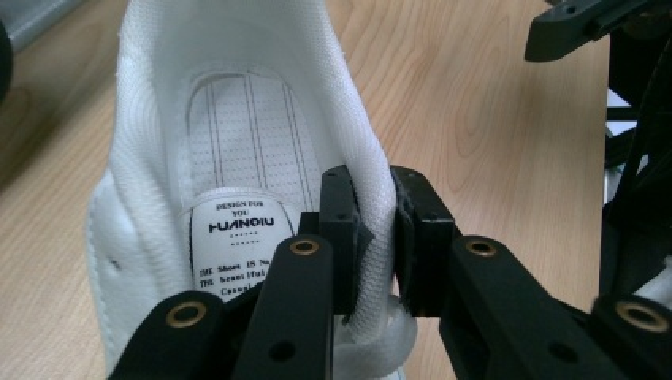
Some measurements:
When you look at this picture and think about how far things are from the camera, which would you say is nearer, the surface at (281, 271) or the surface at (563, 106)?
surface at (281, 271)
Next: the surface at (357, 208) or the surface at (588, 116), which is closer to the camera?
surface at (357, 208)
Estimate the distance from the camera to the surface at (3, 220). Report lengths in centimetres. Just the number.
14.0
What's the camera depth reading for the surface at (493, 274)? Report lengths in centimetres. Just the number.
6.4
Tell me how far into the scene the surface at (43, 136) sits, measured from the camera. Report lengths in centimetres. Just the number.
15.6
how far is the surface at (588, 116) from the surface at (357, 208) in real life
Report lengths in centimetres. Just the number.
31.5
Tell me the distance between the surface at (281, 271) and the surface at (563, 106). Report lengths in centimetres. Just the number.
32.3
